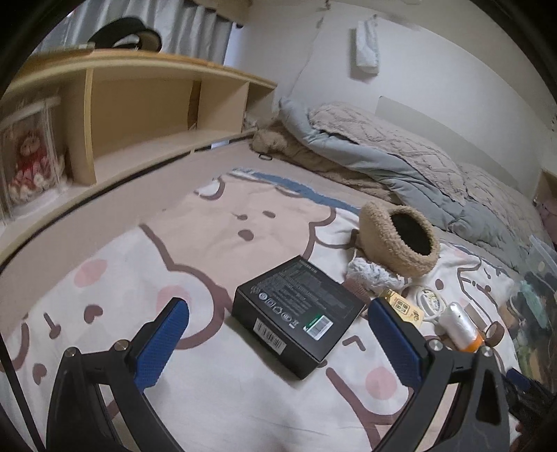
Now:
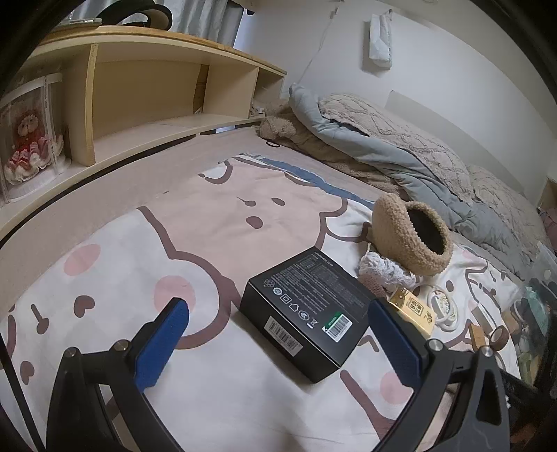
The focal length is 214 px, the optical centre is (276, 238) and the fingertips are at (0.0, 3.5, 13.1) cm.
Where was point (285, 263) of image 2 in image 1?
[271, 272]
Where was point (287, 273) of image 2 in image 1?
[272, 280]
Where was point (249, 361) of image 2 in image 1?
[240, 359]
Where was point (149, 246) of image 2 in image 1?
[150, 260]
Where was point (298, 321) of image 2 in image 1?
[281, 322]
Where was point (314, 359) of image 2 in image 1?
[298, 356]
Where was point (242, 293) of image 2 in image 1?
[233, 299]
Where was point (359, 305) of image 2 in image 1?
[341, 307]
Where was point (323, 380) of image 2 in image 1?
[309, 376]
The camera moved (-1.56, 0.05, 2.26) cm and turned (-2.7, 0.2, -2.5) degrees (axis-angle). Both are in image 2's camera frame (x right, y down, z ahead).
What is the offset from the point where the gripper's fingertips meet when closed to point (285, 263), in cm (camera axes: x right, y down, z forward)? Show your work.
In image 1: (271, 272)
Lens distortion: small
Without the rotation = (271, 272) rotated by (2.7, -0.2, 2.5) degrees = (269, 261)
Disparity in x = 269 - 285 = -16 px
Pixels from centre = 269 - 276 = -7 px
Depth = (focal length * move right - pixels from centre * move ahead) / disparity = (214 * (-1.56) - (-7) * 2.26) / (-16) = (-333.84 - (-15.82)) / (-16) = -318.02 / (-16) = 19.9 cm
Right of the camera = (x - centre x) * depth / focal length = (285 - 276) * 19.9 / 214 = 0.8 cm
Down from the camera = (y - centre y) * depth / focal length = (263 - 238) * 19.9 / 214 = 2.3 cm
From the fingertips = (right, down, depth) - fingertips = (0.8, 2.3, 19.9) - (0.0, 3.5, 13.1) = (0.8, -1.2, 6.8) cm
Between the fingers? no
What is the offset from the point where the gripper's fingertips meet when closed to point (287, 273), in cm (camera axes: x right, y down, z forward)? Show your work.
In image 1: (272, 280)
Lens distortion: small
Without the rotation = (272, 280) rotated by (2.7, -0.2, 2.5) degrees = (270, 269)
Disparity in x = 270 - 287 = -17 px
Pixels from centre = 270 - 276 = -6 px
Depth = (focal length * move right - pixels from centre * move ahead) / disparity = (214 * (-1.56) - (-6) * 2.26) / (-17) = (-333.84 - (-13.56)) / (-17) = -320.28 / (-17) = 18.8 cm
Right of the camera = (x - centre x) * depth / focal length = (287 - 276) * 18.8 / 214 = 1.0 cm
Down from the camera = (y - centre y) * depth / focal length = (273 - 238) * 18.8 / 214 = 3.1 cm
From the fingertips = (right, down, depth) - fingertips = (1.0, 3.1, 18.8) - (0.0, 3.5, 13.1) = (1.0, -0.4, 5.7) cm
Between the fingers? no
